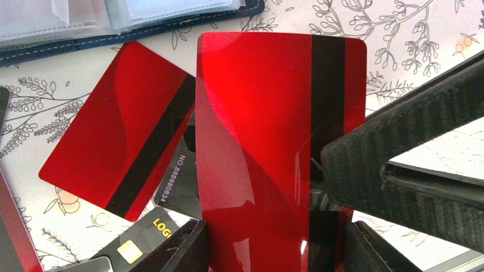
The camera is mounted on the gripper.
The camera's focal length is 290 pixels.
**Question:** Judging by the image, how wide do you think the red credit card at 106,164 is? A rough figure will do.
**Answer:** 5 cm.

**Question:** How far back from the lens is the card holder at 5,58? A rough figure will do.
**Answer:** 14 cm.

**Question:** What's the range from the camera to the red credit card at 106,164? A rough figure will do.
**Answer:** 15 cm.

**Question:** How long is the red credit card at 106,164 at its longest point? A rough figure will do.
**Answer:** 9 cm.

